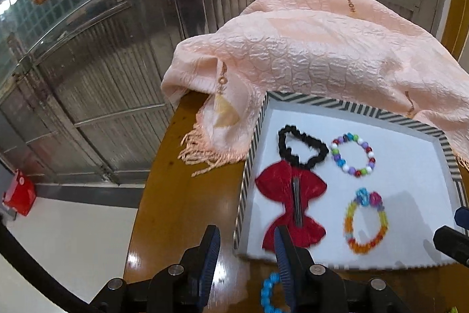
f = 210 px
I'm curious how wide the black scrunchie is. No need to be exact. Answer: 6cm
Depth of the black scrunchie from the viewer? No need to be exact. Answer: 25cm
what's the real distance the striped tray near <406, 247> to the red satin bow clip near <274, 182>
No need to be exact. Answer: 19cm
